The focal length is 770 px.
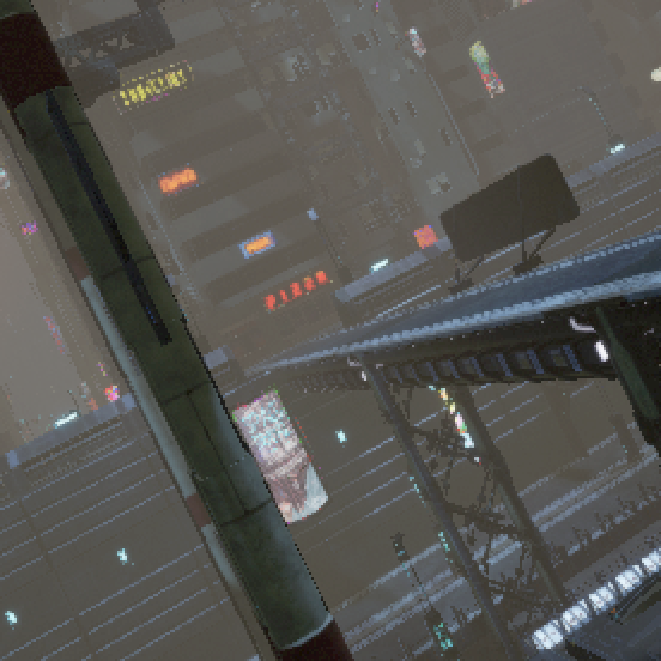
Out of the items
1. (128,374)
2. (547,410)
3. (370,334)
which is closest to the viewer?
(128,374)

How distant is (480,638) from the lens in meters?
29.6

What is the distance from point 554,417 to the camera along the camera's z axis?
43.2 meters

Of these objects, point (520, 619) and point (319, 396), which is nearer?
point (520, 619)

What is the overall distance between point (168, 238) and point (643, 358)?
40.8m

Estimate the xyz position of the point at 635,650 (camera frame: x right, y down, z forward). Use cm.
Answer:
(702, 738, 1852)

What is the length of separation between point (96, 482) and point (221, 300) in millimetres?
15976

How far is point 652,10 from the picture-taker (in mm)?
78076

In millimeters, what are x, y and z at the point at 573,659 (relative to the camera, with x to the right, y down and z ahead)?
(5174, 7054, 17127)

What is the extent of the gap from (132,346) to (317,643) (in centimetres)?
479

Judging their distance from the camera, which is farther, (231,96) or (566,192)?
(231,96)

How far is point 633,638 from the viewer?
26470 millimetres

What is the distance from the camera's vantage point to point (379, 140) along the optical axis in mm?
58421

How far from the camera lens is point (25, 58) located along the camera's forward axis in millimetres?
9690

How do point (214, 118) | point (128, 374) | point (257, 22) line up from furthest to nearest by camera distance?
point (257, 22) > point (214, 118) > point (128, 374)

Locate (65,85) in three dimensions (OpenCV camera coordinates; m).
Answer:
(-3.55, -3.28, 9.91)

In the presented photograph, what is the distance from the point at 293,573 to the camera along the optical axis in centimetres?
1013

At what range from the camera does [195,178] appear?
159ft

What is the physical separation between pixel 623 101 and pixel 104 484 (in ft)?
158

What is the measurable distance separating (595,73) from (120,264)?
57.9 m

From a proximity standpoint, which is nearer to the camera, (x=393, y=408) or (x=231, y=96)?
(x=393, y=408)

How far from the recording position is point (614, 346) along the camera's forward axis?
548 inches

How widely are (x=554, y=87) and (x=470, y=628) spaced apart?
141 feet
